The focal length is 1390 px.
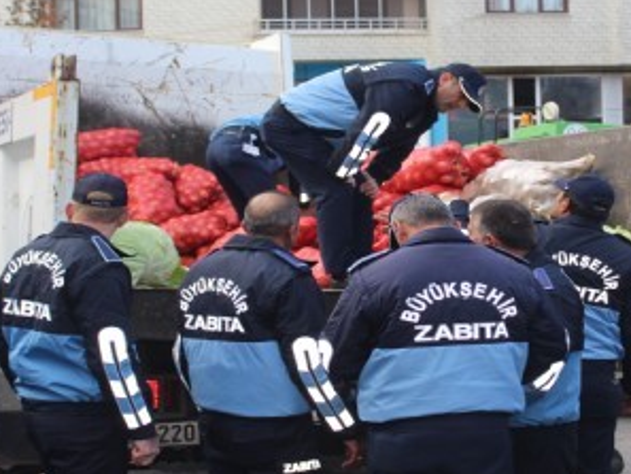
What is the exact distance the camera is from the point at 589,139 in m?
7.67

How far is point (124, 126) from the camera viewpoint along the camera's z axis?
8315 millimetres

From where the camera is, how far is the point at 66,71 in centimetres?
601

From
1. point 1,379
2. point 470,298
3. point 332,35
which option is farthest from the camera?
point 332,35

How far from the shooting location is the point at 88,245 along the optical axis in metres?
5.27

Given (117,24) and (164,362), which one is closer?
(164,362)

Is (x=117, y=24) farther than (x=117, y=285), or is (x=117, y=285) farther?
(x=117, y=24)

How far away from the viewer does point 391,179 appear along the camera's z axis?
24.6 ft

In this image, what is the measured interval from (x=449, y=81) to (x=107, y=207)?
1727mm

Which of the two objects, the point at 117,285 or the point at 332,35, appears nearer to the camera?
the point at 117,285

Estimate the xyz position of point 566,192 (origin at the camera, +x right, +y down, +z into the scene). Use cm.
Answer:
(114, -20, 623)

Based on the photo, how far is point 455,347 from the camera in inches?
183

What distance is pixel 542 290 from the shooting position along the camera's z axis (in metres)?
5.18

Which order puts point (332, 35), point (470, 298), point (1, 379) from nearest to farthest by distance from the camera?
point (470, 298) < point (1, 379) < point (332, 35)

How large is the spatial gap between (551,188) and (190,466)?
2554 millimetres

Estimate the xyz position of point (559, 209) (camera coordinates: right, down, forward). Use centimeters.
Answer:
(117, -13, 661)

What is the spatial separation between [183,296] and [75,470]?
0.75m

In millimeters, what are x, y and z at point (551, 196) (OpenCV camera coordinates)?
(1237, -211, 7224)

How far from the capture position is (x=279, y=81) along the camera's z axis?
9229 mm

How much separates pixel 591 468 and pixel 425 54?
28.1 metres

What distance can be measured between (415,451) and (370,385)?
0.94 ft

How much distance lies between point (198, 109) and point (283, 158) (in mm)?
2130

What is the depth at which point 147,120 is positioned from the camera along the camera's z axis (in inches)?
332
